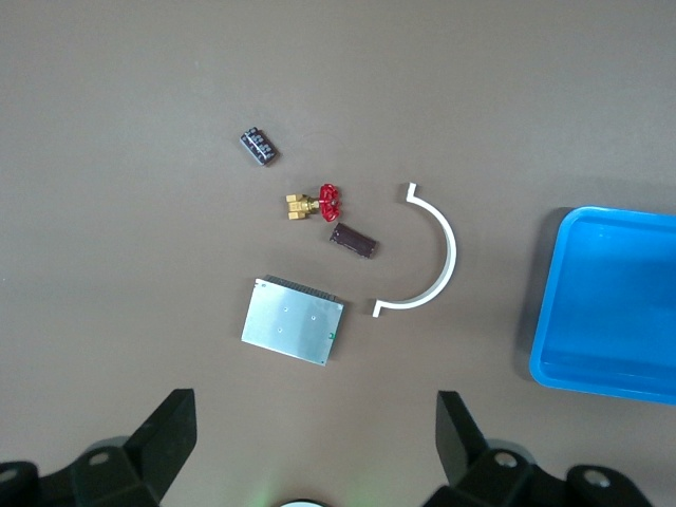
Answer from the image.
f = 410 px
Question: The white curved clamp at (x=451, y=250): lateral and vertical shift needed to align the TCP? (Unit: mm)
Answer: right by 163 mm and up by 36 mm

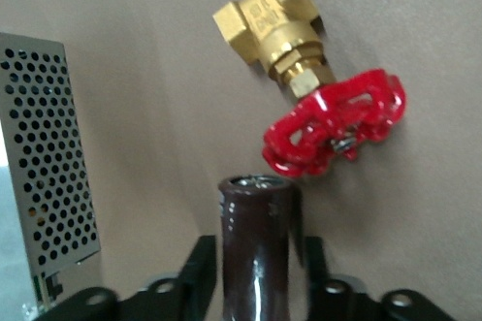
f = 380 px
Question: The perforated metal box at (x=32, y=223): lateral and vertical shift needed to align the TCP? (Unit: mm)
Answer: left by 96 mm and up by 22 mm

